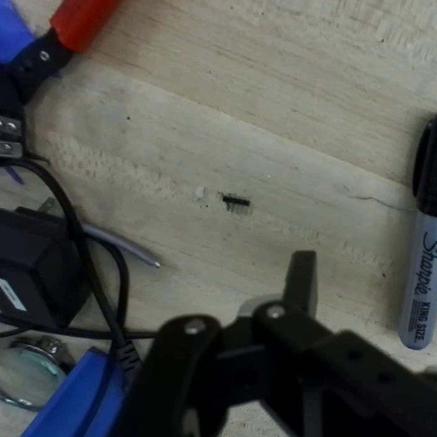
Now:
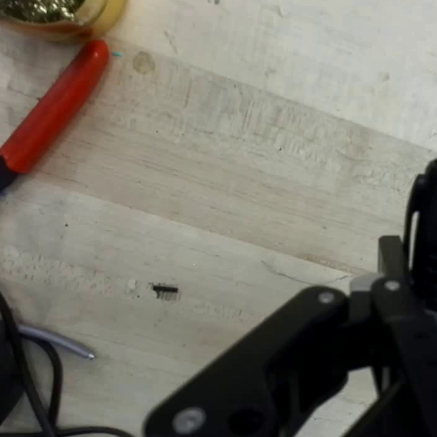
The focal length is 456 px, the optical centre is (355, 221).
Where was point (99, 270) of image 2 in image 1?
[164, 172]
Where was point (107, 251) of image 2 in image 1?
[174, 152]
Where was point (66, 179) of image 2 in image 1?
[127, 63]
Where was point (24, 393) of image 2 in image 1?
[91, 292]
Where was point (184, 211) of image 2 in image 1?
[261, 112]
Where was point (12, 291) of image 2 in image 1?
[74, 187]
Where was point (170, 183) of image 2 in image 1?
[246, 75]
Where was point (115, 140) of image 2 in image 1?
[183, 16]
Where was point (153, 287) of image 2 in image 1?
[223, 197]
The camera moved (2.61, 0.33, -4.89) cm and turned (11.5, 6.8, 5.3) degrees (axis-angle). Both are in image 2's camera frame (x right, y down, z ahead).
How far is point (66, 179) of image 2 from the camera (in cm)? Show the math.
In image 1: (127, 63)
Lens distortion: small
Without the rotation = (127, 63) rotated by (-11.5, -6.8, -5.3) degrees = (57, 177)
Disparity in x = 57 - 66 = -9 px, too small to triangulate
Estimated depth ≈ 27.3 cm
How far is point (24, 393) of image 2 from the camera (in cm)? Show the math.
In image 1: (91, 292)
Lens distortion: small
Without the rotation = (91, 292) rotated by (-11.5, -6.8, -5.3) degrees = (7, 432)
Disparity in y = 432 - 393 = 39 px
Pixels from centre = 432 - 221 = 211 px
Depth = (focal length · move down - pixels from centre · move ahead) / disparity = (456 · 0.33 - 211 · (-4.89)) / 39 = (150.48 - (-1031.79)) / 39 = 1182.27 / 39 = 30.3 cm
